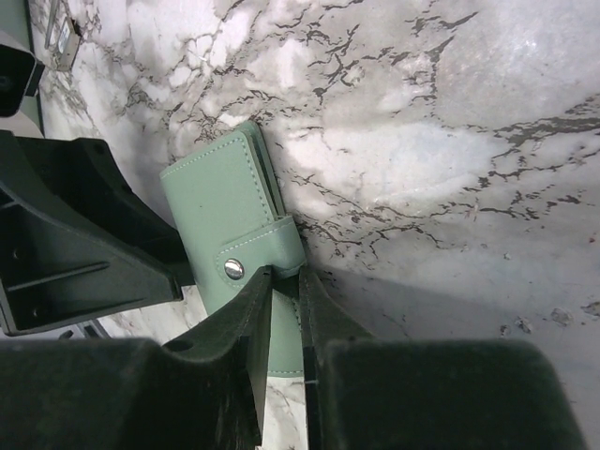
Estimate how far the surface at 279,205 lies from the snap strap at 281,249 in the physical scene. I need it in millimeters.

19

what depth is the snap strap at 281,249 at
I need it in millimeters.

143

Which is farther from the spot the photo was taken from, the surface at 318,287 or the holder at 211,207?

holder at 211,207

camera to the surface at 279,205 distance pls
I need it in millimeters.

149

